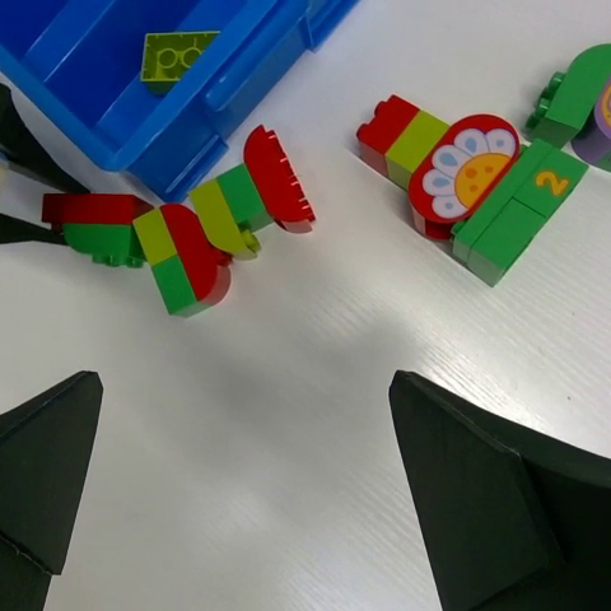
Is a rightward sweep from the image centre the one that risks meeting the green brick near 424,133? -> yes
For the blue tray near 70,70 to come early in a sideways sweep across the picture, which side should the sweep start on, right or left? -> left
